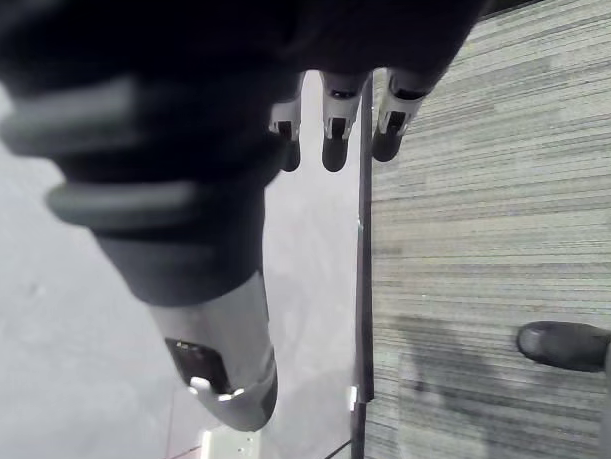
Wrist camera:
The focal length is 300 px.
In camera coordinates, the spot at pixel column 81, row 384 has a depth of 19.2 cm.
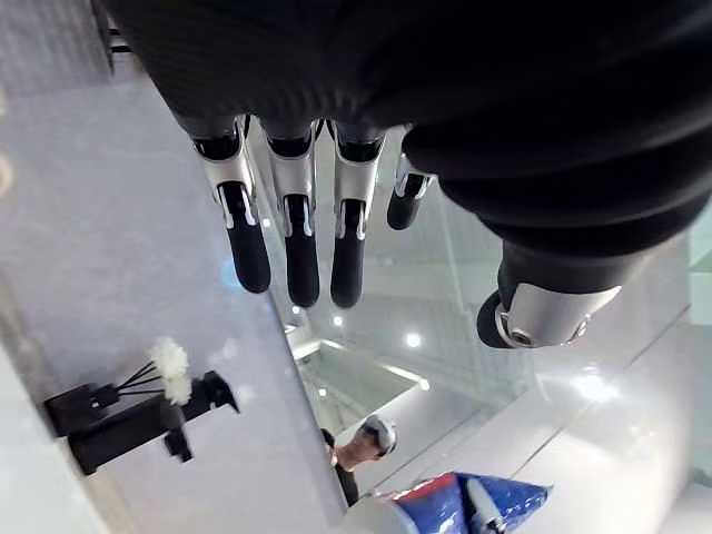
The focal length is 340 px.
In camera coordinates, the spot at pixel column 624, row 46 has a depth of 3.9 cm.
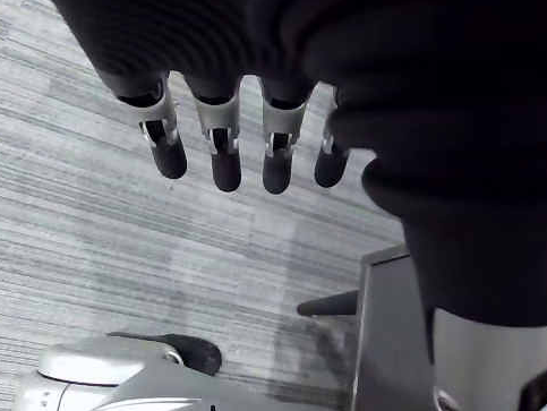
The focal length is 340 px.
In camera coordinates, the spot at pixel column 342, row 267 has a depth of 67.3 cm.
